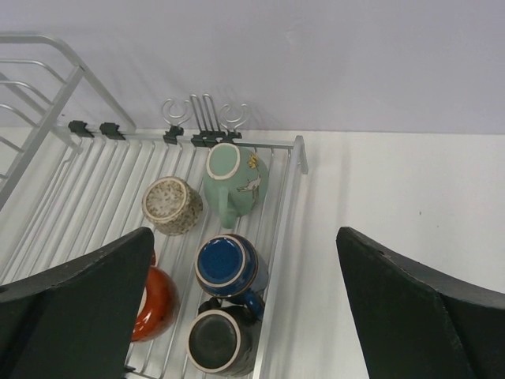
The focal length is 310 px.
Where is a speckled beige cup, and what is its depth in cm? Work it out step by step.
Location: (172, 205)
Edges: (151, 184), (192, 226)
Apparent span = sqrt((192 - 151)^2 + (226 - 184)^2) = 59 px
Actual span ≈ 7.5 cm
Distance = focal length * actual span / apparent span = 310 * 7.5 / 59 = 39.4 cm
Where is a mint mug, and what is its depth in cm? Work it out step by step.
Location: (235, 177)
Edges: (209, 155), (254, 207)
Apparent span = sqrt((254 - 209)^2 + (207 - 155)^2) = 69 px
Actual span ≈ 8.4 cm
Distance = focal length * actual span / apparent span = 310 * 8.4 / 69 = 37.7 cm
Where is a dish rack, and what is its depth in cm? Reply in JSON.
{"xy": [72, 187], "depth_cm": 52.9}
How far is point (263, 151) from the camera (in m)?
0.48
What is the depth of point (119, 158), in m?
0.54
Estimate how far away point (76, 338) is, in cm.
8.5
